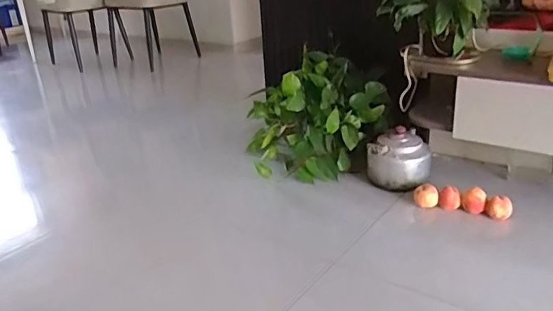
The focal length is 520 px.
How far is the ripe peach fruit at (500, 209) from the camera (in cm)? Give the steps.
Opposite edges: (485, 208), (513, 207)
Real span ≈ 7.8 cm
Apparent span = √((513 - 485)² + (208 - 207)²) = 28 px
Distance from the camera = focal length × real span / apparent span = 520 × 7.8 / 28 = 144.9 cm
